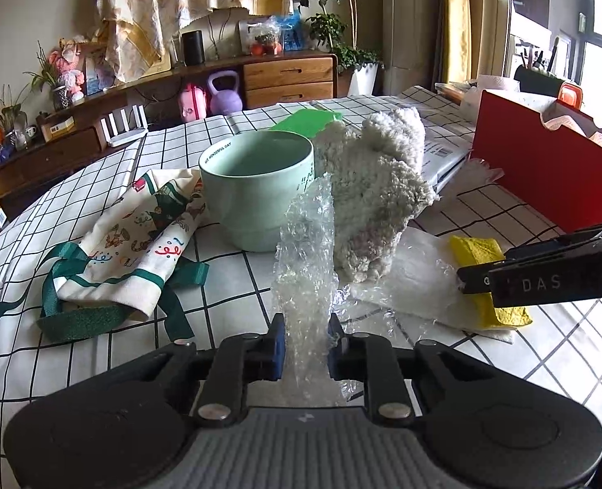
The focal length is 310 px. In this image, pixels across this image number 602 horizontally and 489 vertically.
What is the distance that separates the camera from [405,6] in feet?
4.142

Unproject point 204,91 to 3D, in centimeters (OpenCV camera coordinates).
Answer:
(-49.9, -78.4, 138.7)

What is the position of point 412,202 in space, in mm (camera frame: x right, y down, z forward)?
(74, -28, 194)

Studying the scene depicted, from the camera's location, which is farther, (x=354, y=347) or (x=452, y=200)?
(x=452, y=200)

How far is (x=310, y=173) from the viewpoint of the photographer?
0.677 ft

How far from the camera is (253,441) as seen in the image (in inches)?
1.96

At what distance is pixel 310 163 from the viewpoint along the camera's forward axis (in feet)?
0.660

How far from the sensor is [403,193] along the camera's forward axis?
0.650 feet

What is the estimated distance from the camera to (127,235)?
24.0 cm

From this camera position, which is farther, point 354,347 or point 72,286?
point 72,286

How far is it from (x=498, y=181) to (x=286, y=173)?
0.915 ft

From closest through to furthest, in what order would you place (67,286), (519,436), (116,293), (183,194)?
(519,436) < (116,293) < (67,286) < (183,194)

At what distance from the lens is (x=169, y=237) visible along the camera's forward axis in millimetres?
201

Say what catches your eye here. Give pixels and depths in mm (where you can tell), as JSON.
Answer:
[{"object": "bubble wrap", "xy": [305, 256]}, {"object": "fluffy cloth", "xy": [374, 203], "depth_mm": 207}, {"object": "tabletop", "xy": [493, 208], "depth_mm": 269}, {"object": "mug", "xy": [259, 190], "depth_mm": 185}]

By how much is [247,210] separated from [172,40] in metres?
1.677

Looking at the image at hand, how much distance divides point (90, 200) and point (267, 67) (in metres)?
1.325

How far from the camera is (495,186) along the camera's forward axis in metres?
0.303

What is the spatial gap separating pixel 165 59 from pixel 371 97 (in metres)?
1.357
